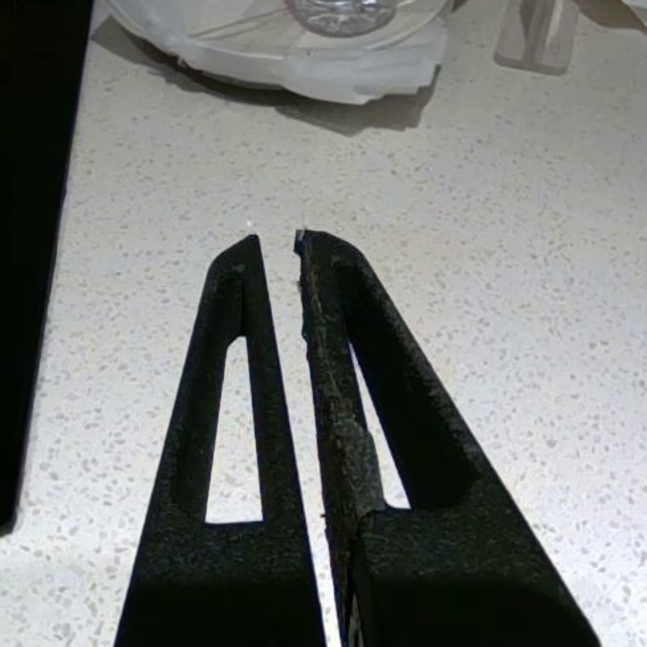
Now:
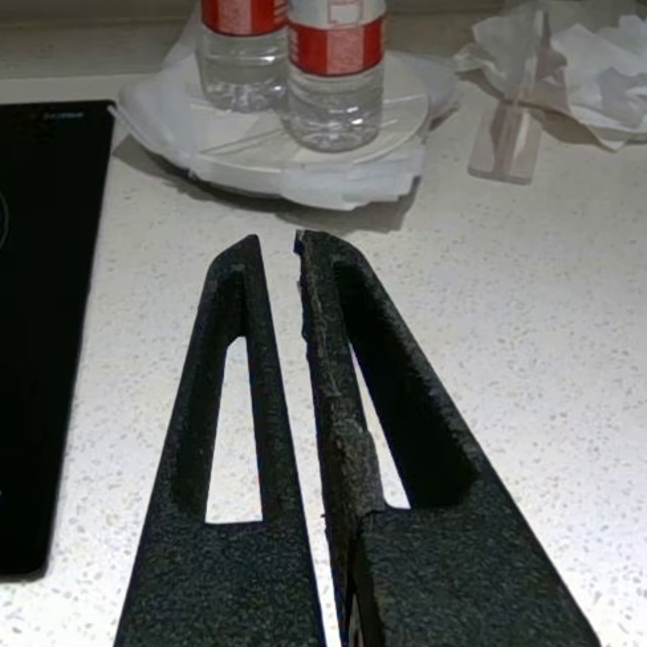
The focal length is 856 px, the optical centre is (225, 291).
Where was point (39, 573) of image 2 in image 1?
[6, 528]
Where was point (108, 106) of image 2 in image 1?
out of view
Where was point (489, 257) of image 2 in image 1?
[520, 159]
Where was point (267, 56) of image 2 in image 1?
out of view
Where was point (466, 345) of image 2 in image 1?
[493, 261]
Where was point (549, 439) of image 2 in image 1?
[589, 372]
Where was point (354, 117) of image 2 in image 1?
out of view
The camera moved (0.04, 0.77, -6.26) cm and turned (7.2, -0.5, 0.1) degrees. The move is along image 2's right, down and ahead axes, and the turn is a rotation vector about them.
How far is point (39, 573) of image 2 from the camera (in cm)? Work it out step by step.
Same point in image 1: (6, 528)
Lens distortion: small
Without the rotation = (6, 528) rotated by (-7.2, 0.5, -0.1) degrees = (5, 648)
Parallax in y = 648 - 573 = 75 px
Pixels from centre = 648 - 291 = 357 px
Depth = (focal length × move down - pixels from centre × move ahead) / parallax = (856 × 0.77 - 357 × (-6.26)) / 75 = (659.12 - (-2234.82)) / 75 = 2893.94 / 75 = 38.6 cm
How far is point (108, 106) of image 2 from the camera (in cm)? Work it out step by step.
Same point in image 1: out of view, so can't triangulate
Depth ≈ 69.6 cm
